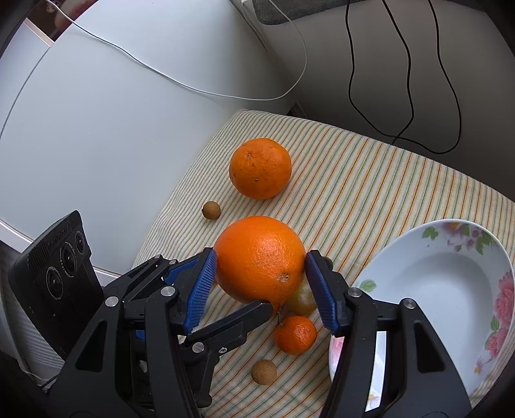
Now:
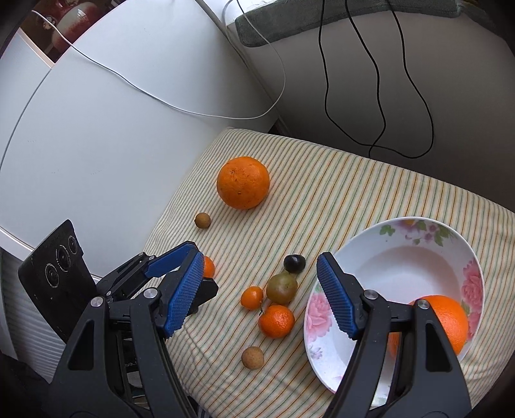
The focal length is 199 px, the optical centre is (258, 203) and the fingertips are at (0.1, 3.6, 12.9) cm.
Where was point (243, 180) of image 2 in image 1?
[261, 165]
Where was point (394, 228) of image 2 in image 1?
[437, 231]
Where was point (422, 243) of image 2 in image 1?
[463, 250]
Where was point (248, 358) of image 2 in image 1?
[259, 374]
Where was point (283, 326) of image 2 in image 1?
[304, 342]
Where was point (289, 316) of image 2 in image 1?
[312, 330]
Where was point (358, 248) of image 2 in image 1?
[399, 252]
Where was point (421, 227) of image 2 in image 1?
[464, 232]
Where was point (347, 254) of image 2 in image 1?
[387, 258]
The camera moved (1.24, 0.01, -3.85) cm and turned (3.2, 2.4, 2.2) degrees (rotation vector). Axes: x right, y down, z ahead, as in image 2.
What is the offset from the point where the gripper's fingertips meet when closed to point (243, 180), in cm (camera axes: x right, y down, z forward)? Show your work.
Same point in image 1: (261, 165)
Lens distortion: small
Without the rotation = (261, 165) rotated by (-3.2, -2.4, -2.2) degrees = (251, 176)
Parallax in x = 251 - 243 = 8 px, too small to triangulate
Depth ≈ 24.4 cm
Right of the camera = (x - centre x) * depth / focal length = (243 - 258) * 24.4 / 199 = -1.8 cm
Down from the camera = (y - centre y) * depth / focal length = (180 - 203) * 24.4 / 199 = -2.8 cm
From the fingertips = (right, down, depth) - fingertips = (-1.8, -2.8, 24.4) - (0.1, 3.6, 12.9) = (-1.9, -6.4, 11.5) cm
Between the fingers? no
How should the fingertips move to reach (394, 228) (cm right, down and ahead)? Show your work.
Same point in image 1: (437, 231)
Lens distortion: too large to triangulate
Depth ≈ 14.7 cm
Right of the camera ≈ 12.2 cm
Down from the camera ≈ 2.3 cm
From the fingertips = (right, down, depth) - fingertips = (12.2, 2.3, 14.7) - (0.1, 3.6, 12.9) = (12.1, -1.3, 1.8) cm
Between the fingers? no
